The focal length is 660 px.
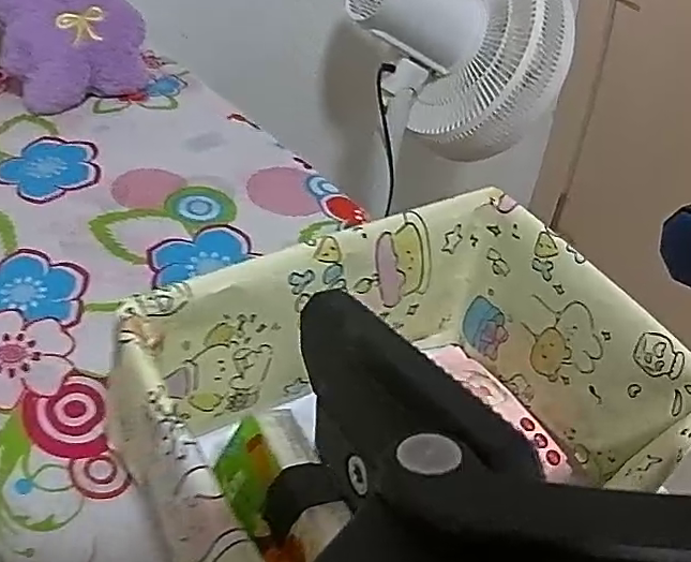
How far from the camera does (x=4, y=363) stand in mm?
308

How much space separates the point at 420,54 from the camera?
0.758 m

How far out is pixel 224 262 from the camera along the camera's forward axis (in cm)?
39.6

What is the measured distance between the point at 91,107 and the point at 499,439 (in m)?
0.538

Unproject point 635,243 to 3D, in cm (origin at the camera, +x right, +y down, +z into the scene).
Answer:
(58.8, -6.3, 122.6)

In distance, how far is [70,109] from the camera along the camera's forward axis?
524 millimetres

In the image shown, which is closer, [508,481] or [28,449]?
[508,481]

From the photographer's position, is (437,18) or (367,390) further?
(437,18)

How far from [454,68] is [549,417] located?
562 mm

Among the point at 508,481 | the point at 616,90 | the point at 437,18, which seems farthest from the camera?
the point at 616,90

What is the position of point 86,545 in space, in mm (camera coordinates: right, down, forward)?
(-102, 113, 245)

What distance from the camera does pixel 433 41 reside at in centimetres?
73.8

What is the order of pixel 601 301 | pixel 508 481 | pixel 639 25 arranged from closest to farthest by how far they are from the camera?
pixel 508 481, pixel 601 301, pixel 639 25

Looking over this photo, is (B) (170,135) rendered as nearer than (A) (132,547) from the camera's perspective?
No

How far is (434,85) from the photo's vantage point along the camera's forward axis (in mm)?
795

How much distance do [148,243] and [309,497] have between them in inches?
9.29

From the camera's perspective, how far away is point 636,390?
263 mm

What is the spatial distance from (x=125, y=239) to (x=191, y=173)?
8.8cm

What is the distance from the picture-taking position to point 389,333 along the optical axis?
0.312 ft

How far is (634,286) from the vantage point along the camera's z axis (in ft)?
4.128

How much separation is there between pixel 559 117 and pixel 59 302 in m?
1.168

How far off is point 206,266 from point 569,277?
0.213 meters

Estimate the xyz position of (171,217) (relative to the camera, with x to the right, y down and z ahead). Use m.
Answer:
(-0.114, -0.042, 0.424)
